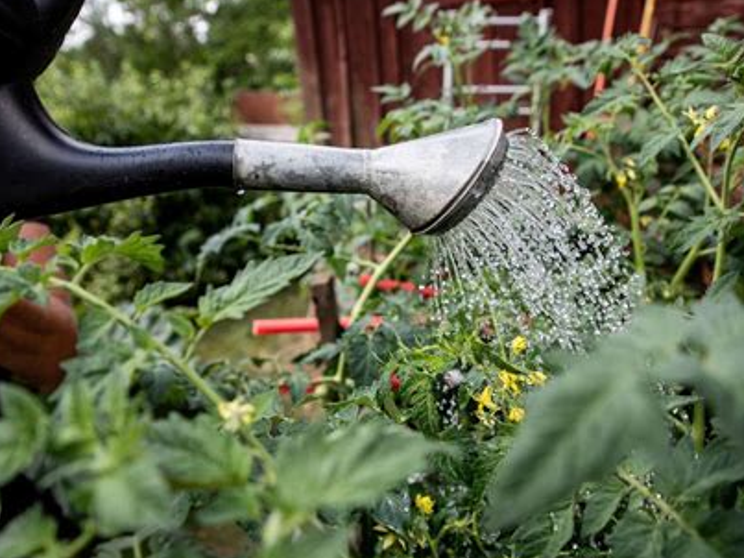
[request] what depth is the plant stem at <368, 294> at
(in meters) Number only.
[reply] 0.968
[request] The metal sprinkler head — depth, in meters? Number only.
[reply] 0.623
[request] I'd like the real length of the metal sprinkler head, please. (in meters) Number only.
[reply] 0.163
